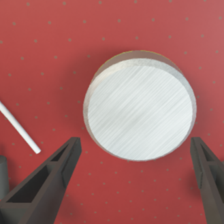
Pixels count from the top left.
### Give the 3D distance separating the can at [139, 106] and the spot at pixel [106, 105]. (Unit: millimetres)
23 millimeters

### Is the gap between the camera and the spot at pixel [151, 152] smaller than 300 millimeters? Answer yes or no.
yes

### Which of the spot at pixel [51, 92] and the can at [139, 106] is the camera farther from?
the spot at pixel [51, 92]

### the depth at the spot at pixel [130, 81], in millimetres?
178 millimeters

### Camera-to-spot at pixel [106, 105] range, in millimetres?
186 millimeters

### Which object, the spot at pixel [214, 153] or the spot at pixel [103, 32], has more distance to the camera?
the spot at pixel [214, 153]

